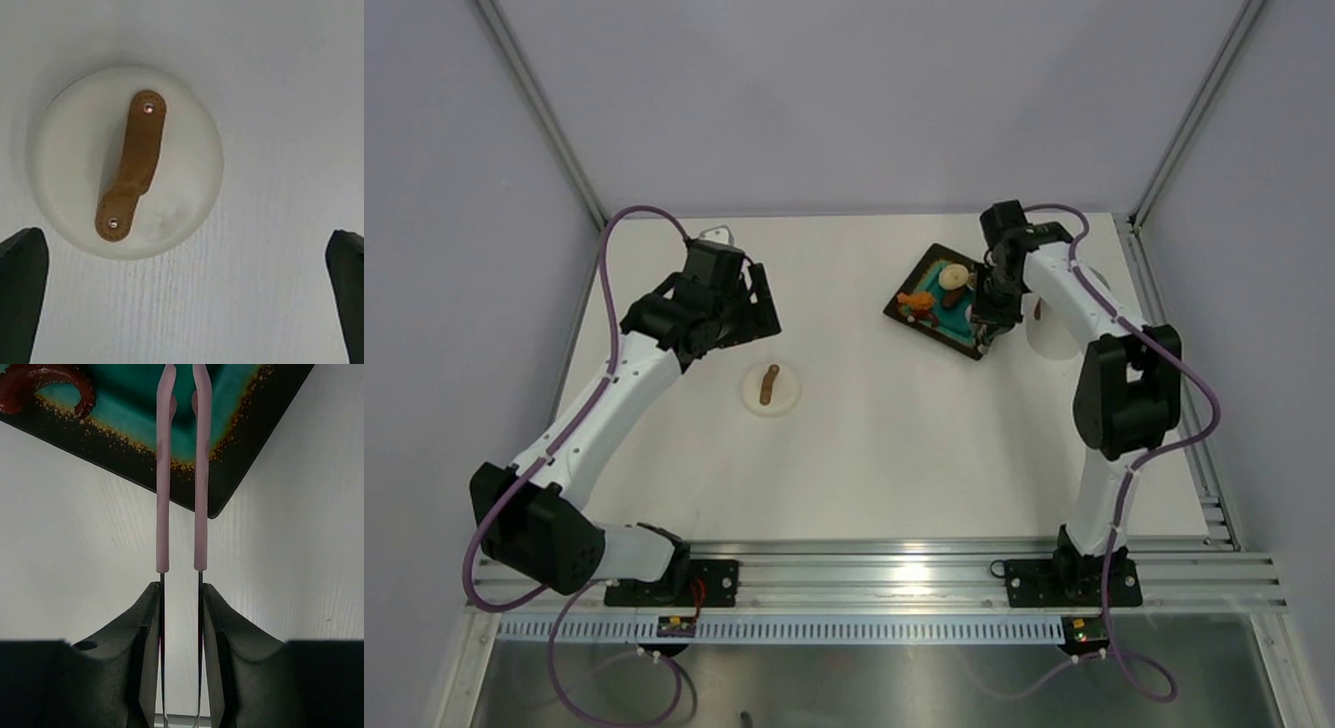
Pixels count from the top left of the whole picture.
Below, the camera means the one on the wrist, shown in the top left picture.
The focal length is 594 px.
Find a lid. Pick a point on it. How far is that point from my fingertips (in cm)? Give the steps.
Where the fingertips would meet: at (191, 247), depth ≈ 14.9 cm
Lid: at (173, 181), depth ≈ 32.6 cm
Ahead = object depth − fingertip depth = 32.6 − 14.9 = 17.7 cm
Right of the fingertips ≈ -1.2 cm
Down from the fingertips ≈ -1.4 cm
Total distance = √(ahead² + right² + down²) = √(17.7² + (-1.2)² + (-1.4)²) = 17.8 cm
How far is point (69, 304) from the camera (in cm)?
34.2
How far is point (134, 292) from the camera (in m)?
0.349
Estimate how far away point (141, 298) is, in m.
0.350
